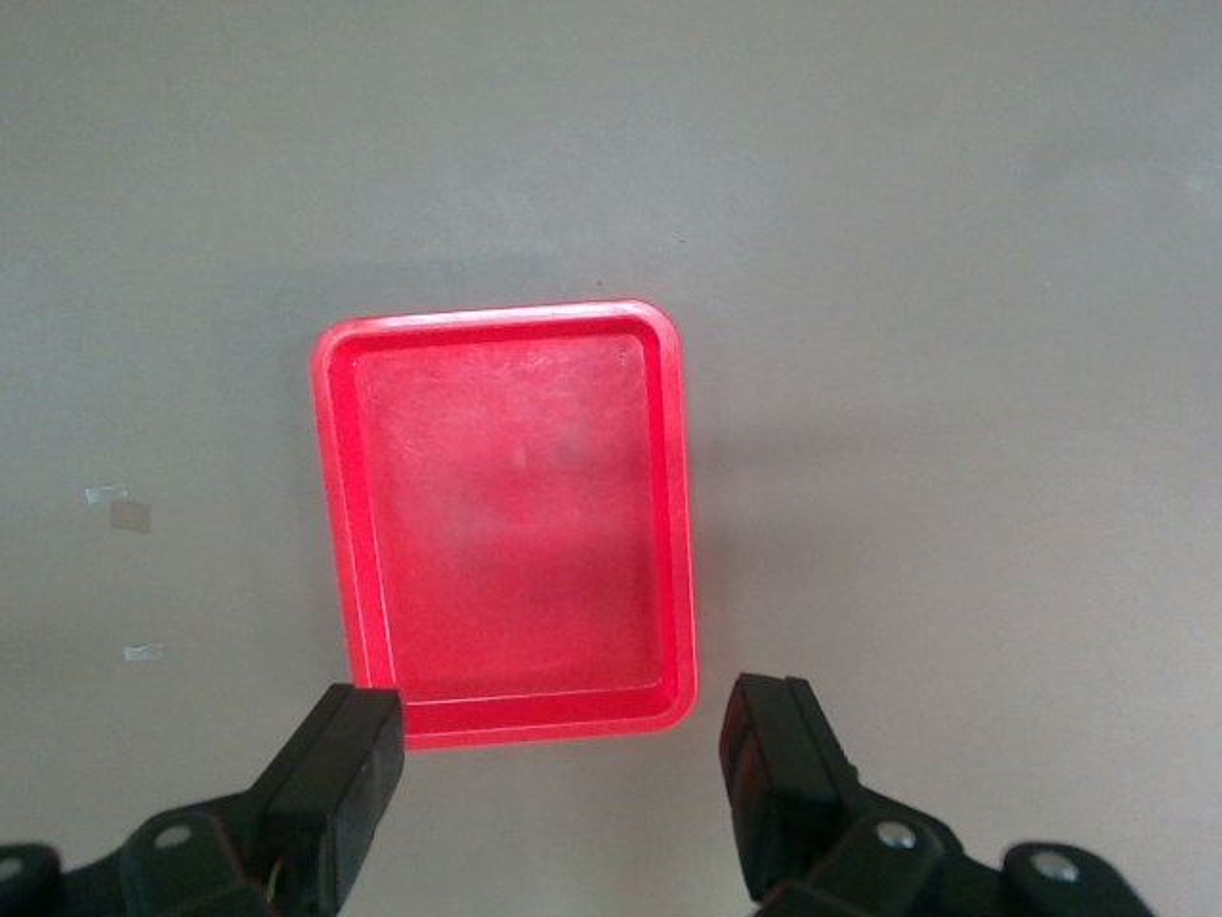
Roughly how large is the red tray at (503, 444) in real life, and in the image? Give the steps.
Physical size: about 33.3 cm
Edges: (491, 309), (520, 740)
Size in pixels = sqrt((520 - 491)^2 + (740 - 309)^2) = 432 px
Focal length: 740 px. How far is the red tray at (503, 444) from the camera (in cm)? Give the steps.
Depth = focal length * physical size / size in pixels = 740 * 33.3 / 432 = 57.0 cm
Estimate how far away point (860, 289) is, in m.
0.553
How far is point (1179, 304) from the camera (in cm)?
56.0
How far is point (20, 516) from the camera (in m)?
0.568
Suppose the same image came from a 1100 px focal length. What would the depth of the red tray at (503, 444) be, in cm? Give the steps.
Depth = focal length * physical size / size in pixels = 1100 * 33.3 / 432 = 84.8 cm
